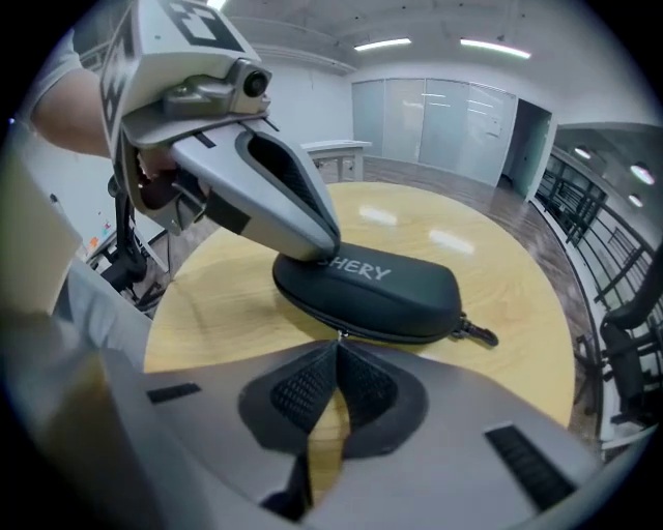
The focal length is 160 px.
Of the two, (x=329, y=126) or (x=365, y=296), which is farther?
(x=329, y=126)

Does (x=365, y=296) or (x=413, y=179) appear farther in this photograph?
(x=413, y=179)

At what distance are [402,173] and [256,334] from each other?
370.1cm

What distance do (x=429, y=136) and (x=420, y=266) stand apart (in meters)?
4.77

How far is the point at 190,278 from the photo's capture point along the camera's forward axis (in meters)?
0.18

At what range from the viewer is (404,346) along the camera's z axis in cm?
12.0

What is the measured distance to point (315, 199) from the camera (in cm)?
9.6

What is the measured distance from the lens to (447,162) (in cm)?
303.1

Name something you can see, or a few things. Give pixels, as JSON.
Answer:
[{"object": "black glasses case", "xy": [388, 295]}]

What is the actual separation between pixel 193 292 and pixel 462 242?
385 mm

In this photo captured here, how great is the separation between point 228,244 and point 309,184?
0.21 meters

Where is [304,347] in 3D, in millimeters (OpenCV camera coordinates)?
(-20, 54, 91)

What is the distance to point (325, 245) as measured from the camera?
9.3cm

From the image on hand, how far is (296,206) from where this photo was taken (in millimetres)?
81

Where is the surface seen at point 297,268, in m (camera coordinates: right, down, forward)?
(-0.026, 0.005, 0.107)

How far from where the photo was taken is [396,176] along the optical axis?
2.75 m

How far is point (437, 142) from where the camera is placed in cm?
288.9

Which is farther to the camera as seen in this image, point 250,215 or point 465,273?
point 465,273
